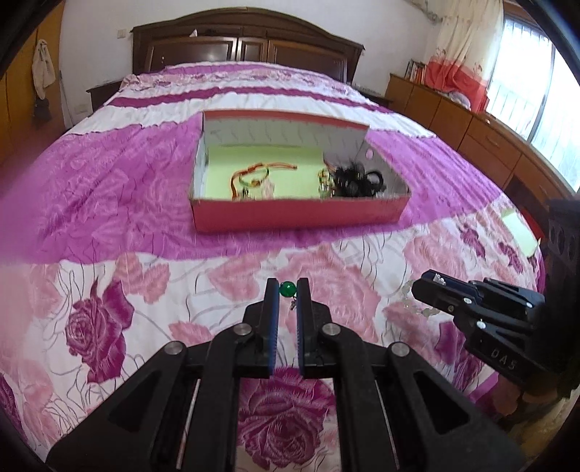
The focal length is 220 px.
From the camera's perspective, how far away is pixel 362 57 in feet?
5.30

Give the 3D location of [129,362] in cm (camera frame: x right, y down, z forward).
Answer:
(-12.0, 10.1, 11.7)

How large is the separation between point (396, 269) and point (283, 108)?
0.57 metres

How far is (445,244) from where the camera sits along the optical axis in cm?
27.8

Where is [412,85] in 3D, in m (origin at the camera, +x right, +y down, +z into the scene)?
(1.233, -1.428, 1.570)

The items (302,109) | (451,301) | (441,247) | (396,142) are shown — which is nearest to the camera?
(451,301)

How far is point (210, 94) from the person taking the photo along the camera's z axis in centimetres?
67.0

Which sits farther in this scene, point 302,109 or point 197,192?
point 302,109

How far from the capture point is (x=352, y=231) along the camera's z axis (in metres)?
0.27

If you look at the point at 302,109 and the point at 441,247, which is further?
the point at 302,109

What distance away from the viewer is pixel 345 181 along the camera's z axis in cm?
28.3

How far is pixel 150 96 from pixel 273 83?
58.7cm

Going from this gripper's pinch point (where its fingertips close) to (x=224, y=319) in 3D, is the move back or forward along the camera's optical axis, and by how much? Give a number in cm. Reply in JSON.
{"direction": "forward", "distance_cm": 3.6}

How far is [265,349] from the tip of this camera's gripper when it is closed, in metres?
0.06

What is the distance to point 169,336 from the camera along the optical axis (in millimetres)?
144

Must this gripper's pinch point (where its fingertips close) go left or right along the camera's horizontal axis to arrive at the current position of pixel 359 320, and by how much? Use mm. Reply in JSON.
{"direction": "right", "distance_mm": 68}

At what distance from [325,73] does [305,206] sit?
194.0 cm

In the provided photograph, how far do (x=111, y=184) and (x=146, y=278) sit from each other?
0.577ft

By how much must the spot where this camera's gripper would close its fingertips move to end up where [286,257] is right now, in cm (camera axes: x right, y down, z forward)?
(0.0, -0.9, 9.4)

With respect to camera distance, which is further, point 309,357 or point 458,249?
point 458,249

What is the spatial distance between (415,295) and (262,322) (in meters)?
0.13

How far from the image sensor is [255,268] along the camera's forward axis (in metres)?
0.21

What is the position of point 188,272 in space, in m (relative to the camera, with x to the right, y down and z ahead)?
(-0.090, 0.038, 0.188)

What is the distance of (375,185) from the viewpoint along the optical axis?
281mm

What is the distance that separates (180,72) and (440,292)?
5.148 ft

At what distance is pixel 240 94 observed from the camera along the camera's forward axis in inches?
25.73

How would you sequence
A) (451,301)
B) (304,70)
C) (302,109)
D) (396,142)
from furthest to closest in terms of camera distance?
(304,70) → (302,109) → (396,142) → (451,301)
